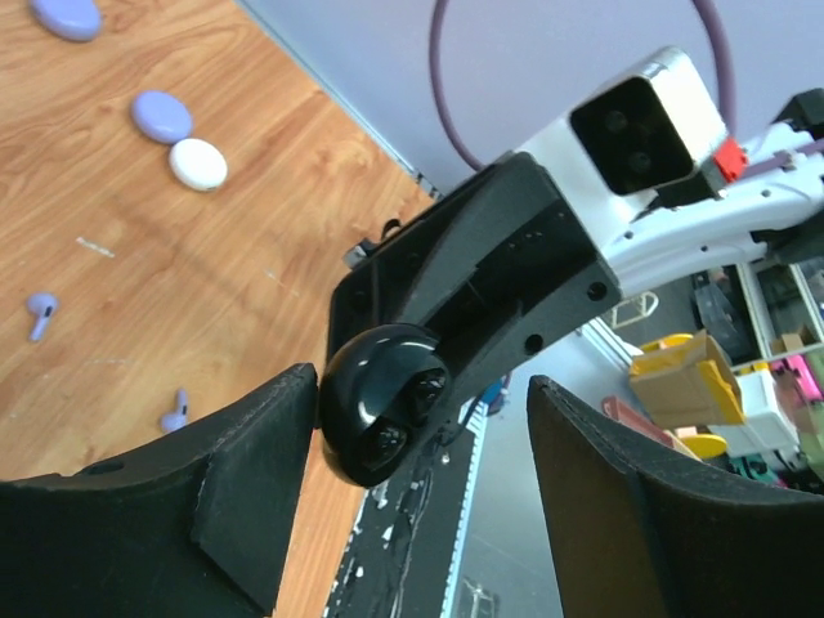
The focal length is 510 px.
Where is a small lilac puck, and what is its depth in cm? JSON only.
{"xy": [161, 116], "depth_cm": 43.7}
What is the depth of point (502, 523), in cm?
56.2
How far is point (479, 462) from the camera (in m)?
0.575
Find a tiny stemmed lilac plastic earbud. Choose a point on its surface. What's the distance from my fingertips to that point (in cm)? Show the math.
Where the fingertips would meet: at (417, 376), depth ≈ 14.9 cm
Tiny stemmed lilac plastic earbud: at (41, 303), depth ≈ 32.8 cm
Forward = object depth − fingertip depth = 32.8 − 14.9 = 17.9 cm
Right of the fingertips ≈ -24.9 cm
Down from the fingertips ≈ -2.5 cm
Distance = √(forward² + right² + down²) = √(17.9² + (-24.9)² + (-2.5)²) = 30.8 cm
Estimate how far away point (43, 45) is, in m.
0.407
